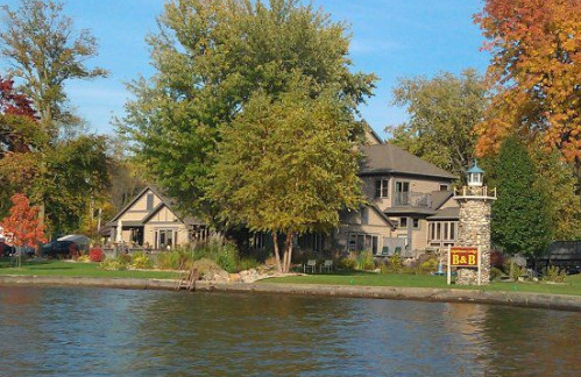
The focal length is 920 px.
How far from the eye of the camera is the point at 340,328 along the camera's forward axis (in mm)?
33996

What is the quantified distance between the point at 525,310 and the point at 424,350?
16414 mm

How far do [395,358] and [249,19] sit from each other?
42000 millimetres

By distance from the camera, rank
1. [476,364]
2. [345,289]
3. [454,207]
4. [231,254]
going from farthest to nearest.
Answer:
[454,207] > [231,254] > [345,289] > [476,364]

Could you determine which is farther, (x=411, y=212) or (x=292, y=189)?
(x=411, y=212)

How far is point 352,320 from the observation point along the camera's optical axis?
36.9 meters

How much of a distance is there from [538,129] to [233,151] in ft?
68.6

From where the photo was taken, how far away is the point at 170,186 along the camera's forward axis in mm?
65525

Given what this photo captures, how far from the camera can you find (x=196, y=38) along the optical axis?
65.9 meters

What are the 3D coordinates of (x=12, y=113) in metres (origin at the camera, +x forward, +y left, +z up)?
(76.89, 23.12, 6.24)

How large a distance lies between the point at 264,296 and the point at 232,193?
494 inches

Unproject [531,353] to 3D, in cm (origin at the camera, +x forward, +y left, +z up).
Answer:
(2861, -747, -510)

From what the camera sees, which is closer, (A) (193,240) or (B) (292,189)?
(B) (292,189)

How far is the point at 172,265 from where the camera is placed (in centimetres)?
6291

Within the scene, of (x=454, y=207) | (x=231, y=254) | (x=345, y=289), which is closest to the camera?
(x=345, y=289)

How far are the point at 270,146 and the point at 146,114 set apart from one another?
11.1m

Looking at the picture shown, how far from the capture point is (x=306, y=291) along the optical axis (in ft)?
165

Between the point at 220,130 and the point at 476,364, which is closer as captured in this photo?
the point at 476,364

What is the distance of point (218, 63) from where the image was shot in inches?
2527

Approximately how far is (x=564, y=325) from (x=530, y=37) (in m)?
25.6

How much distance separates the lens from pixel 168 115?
6330 centimetres

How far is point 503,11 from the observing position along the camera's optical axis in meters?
60.8

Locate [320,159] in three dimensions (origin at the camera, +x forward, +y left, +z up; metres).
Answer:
(57.12, -1.87, 1.77)
